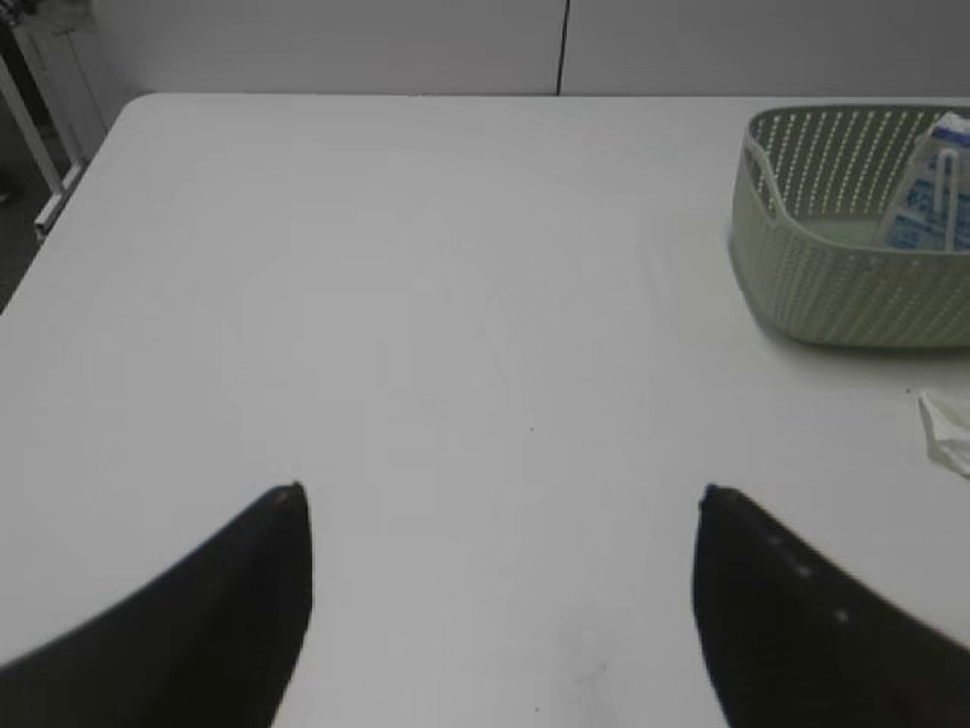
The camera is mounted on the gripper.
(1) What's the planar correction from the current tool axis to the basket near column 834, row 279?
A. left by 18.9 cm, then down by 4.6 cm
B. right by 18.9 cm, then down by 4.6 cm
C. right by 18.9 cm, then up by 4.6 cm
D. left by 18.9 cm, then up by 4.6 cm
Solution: B
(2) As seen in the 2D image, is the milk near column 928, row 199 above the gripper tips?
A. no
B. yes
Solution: B
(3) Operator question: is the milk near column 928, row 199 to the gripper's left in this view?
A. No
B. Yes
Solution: A
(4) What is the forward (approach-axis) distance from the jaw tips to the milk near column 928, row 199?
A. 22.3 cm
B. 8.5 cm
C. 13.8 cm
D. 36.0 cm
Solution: D
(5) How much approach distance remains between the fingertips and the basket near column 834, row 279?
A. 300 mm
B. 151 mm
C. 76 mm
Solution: A
